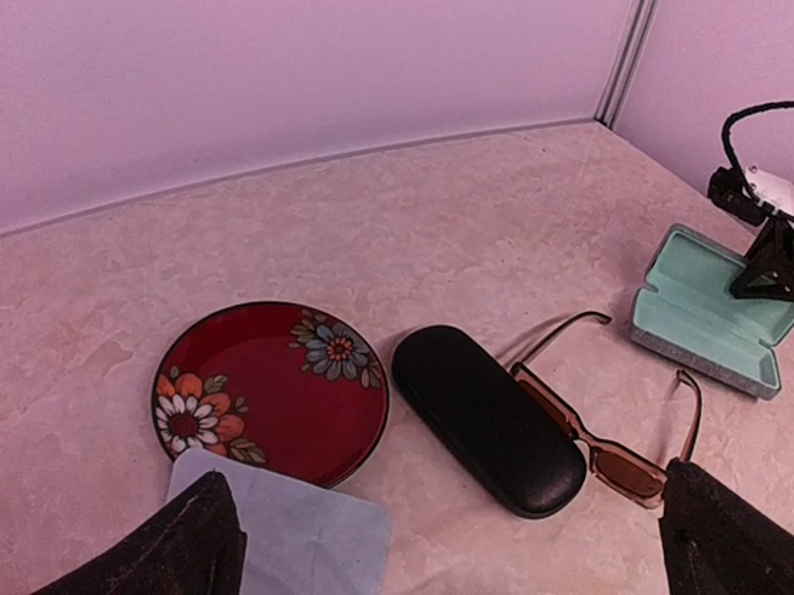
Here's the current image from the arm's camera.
How far must the jaws travel forward to reach the level of the black case located at <491, 424>? (Unit: centimeters) Round it. 17cm
To point my fingers straight at the light-blue cloth located at <319, 541>, up or down in my image? down
Must the jaws be moved left so they line up with the black case located at <491, 424>? no
my fingertips and the red flowered plate located at <275, 386>: how far apart? (Unit: centimeters) Round it. 26cm
how far is the light-blue cloth located at <319, 541> off the gripper centerline, left or right? (Unit: centimeters) Round it. 7cm to the left
how much further does the gripper need to advance to be level with the light-blue cloth located at <319, 541>
(Unit: centimeters) Round it. 9cm
